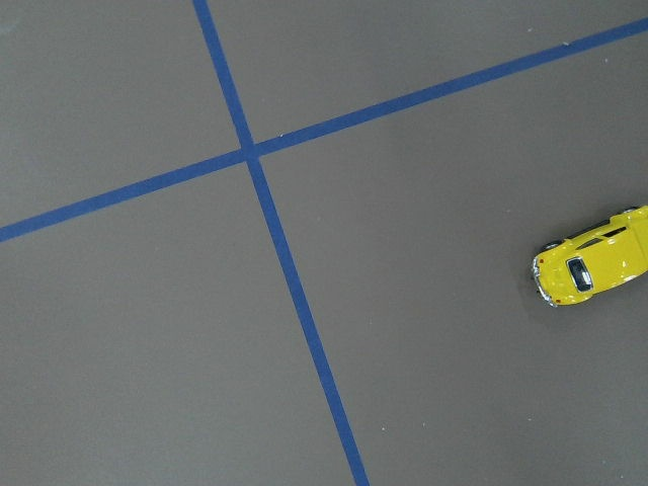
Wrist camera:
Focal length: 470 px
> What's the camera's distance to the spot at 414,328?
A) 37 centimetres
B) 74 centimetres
A)
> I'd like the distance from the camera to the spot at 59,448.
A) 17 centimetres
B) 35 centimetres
B)
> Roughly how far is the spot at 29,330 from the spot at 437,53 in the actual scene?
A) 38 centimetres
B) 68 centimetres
A)
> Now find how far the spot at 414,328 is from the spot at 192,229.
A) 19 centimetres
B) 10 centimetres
A)
